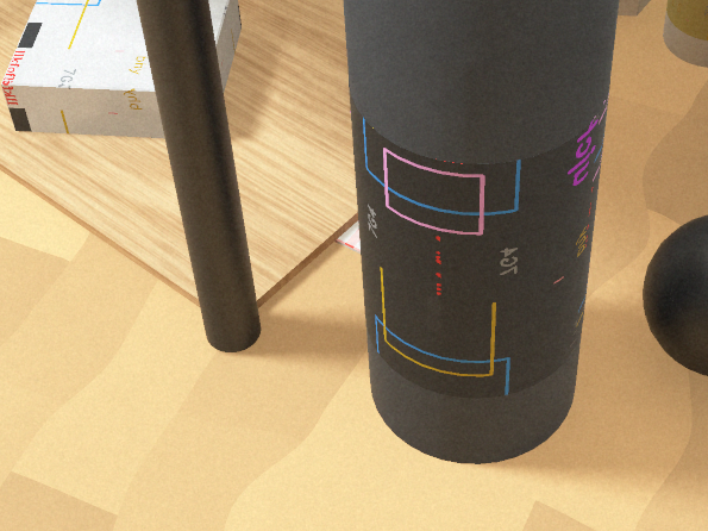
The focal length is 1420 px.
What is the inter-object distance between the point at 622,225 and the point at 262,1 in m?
0.21

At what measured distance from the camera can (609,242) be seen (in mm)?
570

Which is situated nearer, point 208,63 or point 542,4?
point 542,4

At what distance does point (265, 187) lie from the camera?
59.1 centimetres

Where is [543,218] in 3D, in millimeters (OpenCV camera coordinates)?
(55, -14, 414)

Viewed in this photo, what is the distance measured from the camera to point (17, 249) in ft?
1.92

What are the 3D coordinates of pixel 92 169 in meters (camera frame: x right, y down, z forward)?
(-0.112, -0.041, 0.603)

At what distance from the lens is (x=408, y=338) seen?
1.516 feet

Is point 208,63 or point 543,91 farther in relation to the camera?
point 208,63

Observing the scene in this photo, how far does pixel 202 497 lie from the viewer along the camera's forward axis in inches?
19.70

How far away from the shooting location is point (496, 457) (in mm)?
502

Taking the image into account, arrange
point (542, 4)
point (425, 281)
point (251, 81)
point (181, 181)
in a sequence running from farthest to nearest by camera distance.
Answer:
point (251, 81) > point (181, 181) > point (425, 281) > point (542, 4)

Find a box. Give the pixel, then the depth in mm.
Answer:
[98, 61], 605 mm

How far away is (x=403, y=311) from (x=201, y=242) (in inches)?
3.29

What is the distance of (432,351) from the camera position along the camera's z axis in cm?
46.0

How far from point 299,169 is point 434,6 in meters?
0.24

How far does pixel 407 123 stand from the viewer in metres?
0.39

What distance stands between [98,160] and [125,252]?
0.179ft
